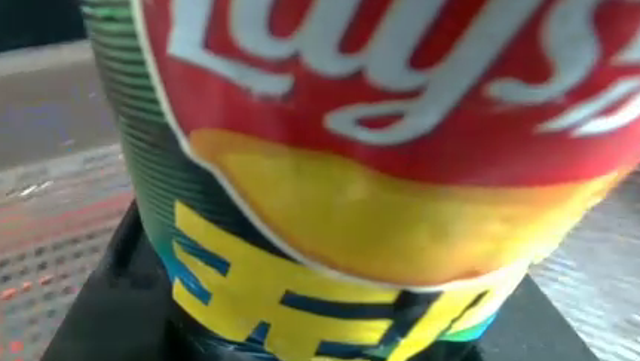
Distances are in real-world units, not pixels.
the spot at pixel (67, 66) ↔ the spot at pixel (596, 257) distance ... 43 cm
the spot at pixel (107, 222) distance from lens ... 33 cm
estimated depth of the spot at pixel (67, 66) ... 31 cm
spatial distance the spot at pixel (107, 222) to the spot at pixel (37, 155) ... 7 cm
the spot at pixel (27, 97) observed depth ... 31 cm
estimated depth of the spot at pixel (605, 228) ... 45 cm
